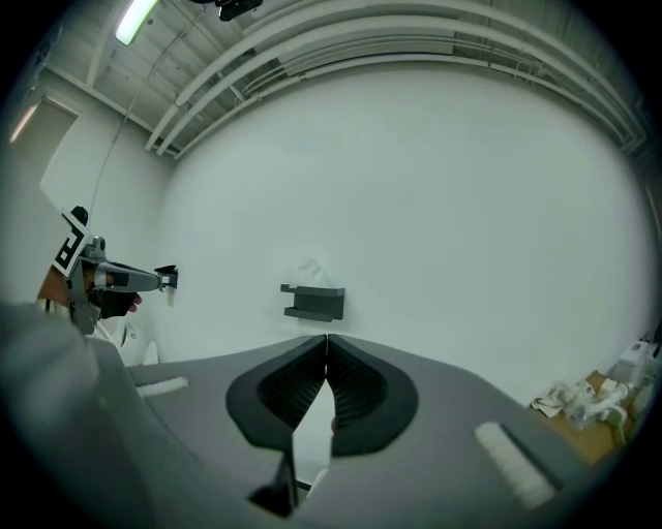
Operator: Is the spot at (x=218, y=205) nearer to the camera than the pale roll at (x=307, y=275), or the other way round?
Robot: pale roll at (x=307, y=275)
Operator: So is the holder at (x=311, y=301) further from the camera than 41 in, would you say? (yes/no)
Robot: No
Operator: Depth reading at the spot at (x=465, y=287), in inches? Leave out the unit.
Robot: 15.7
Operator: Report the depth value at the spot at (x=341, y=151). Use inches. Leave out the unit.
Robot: 23.8
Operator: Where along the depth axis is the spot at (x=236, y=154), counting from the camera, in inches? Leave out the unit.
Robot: 35.0
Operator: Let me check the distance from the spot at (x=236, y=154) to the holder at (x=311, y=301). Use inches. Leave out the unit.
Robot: 44.6
